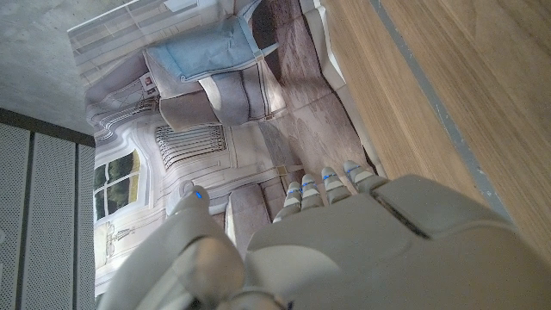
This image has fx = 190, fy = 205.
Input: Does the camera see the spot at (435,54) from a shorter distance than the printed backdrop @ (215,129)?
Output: yes
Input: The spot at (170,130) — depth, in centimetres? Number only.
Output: 54.9
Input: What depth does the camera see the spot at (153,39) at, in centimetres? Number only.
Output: 69.0
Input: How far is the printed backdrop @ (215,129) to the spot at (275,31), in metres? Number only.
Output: 0.313
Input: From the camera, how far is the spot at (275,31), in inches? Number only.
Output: 21.7
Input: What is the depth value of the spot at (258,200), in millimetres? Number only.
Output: 441
